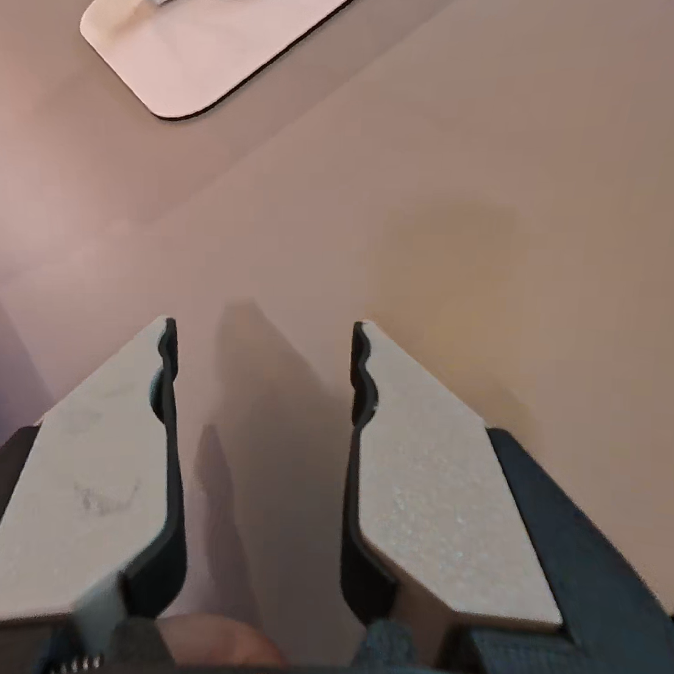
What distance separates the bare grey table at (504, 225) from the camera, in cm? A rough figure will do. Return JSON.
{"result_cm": 19}
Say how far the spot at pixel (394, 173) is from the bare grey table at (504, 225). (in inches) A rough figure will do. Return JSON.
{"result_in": 2}
